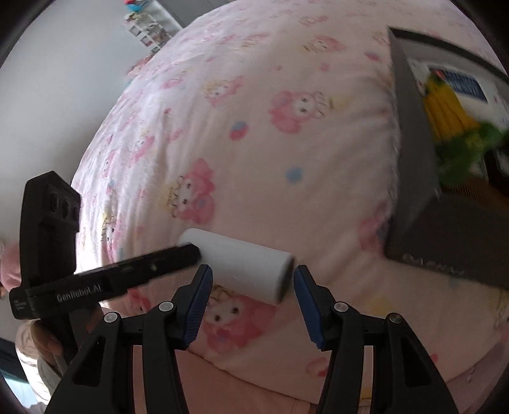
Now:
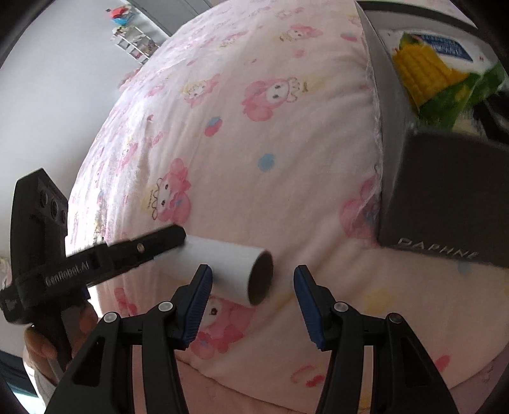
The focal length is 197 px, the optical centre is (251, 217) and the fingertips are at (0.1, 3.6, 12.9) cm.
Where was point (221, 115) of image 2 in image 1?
[247, 120]
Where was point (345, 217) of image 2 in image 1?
[361, 233]
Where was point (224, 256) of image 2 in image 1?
[247, 258]
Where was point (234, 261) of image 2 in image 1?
[257, 263]
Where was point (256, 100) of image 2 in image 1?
[283, 111]
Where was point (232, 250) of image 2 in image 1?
[257, 253]
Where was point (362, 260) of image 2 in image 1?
[372, 270]
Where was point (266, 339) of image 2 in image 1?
[285, 335]
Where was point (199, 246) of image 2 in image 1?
[223, 246]
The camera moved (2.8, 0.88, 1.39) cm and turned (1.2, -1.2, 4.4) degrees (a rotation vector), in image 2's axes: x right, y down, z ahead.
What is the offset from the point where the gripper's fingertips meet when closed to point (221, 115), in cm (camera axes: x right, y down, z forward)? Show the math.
Match in image 1: (247, 120)
Lens distortion: too large to triangulate
Estimated depth ≈ 22.3 cm
Right of the camera ≈ -3.8 cm
Down from the camera ≈ -13.0 cm
From the fingertips = (right, down, depth) - fingertips = (-3.8, -13.0, 22.3) - (0.1, 3.6, 12.9) = (-3.9, -16.6, 9.4) cm
If I closed now, would that point be between the fingertips? no
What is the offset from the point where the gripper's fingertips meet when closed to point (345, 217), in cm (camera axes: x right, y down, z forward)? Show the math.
Match in image 1: (361, 233)
Lens distortion: too large to triangulate
Estimated depth ≈ 12.8 cm
Right of the camera ≈ 6.6 cm
Down from the camera ≈ 0.0 cm
From the fingertips = (right, down, depth) - fingertips = (6.6, 0.0, 12.8) - (0.1, 3.6, 12.9) = (6.5, -3.6, -0.1) cm
If I closed now, would that point be between the fingertips? no
